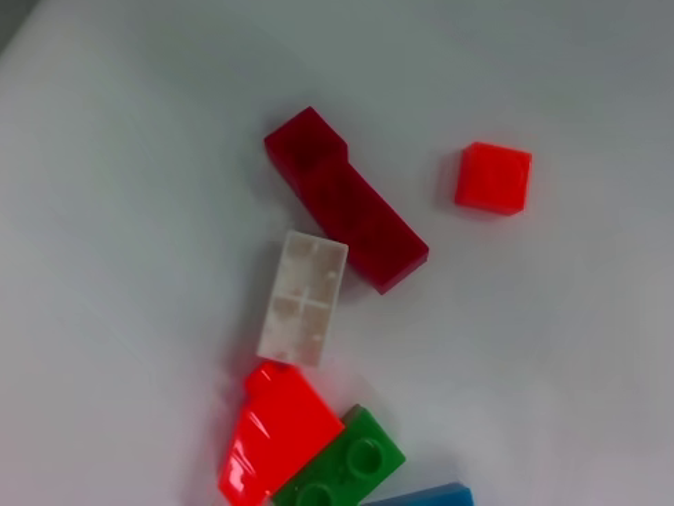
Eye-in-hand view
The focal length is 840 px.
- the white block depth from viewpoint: 20.6cm
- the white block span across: 1.6cm
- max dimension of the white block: 3.1cm
